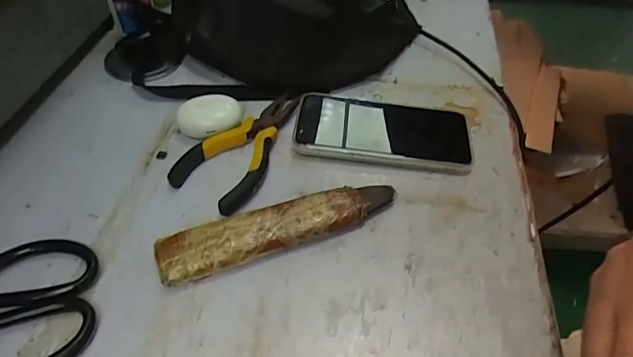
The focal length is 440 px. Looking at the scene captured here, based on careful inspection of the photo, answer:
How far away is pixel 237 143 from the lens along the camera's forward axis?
0.406 meters

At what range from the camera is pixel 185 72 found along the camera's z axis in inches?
19.08

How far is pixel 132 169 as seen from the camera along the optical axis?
0.391m

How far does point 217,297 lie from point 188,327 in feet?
0.088

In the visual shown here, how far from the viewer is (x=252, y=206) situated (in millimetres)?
360

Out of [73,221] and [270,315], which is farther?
[73,221]

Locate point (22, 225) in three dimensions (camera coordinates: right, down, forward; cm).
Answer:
(-22.7, 3.6, 34.0)

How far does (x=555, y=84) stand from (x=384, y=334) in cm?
126.7

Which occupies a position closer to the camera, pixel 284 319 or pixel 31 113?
pixel 284 319

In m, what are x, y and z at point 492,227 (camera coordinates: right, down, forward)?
(0.141, 0.040, 0.353)

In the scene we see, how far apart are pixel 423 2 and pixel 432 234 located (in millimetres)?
394

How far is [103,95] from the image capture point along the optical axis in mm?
445

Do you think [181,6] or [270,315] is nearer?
[270,315]

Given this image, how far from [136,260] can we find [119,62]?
248mm

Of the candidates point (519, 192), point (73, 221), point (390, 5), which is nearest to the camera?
point (73, 221)

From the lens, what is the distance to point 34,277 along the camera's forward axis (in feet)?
1.037

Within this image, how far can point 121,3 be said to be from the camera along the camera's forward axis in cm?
48.5

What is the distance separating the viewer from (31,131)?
427 mm

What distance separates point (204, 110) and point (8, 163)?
18.3cm

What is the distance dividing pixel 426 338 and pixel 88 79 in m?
0.419

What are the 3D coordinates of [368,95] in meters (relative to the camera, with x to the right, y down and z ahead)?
(0.055, -0.088, 0.468)

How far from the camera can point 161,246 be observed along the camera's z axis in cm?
31.7

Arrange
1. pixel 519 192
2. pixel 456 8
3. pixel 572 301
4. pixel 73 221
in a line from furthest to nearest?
pixel 572 301, pixel 456 8, pixel 519 192, pixel 73 221
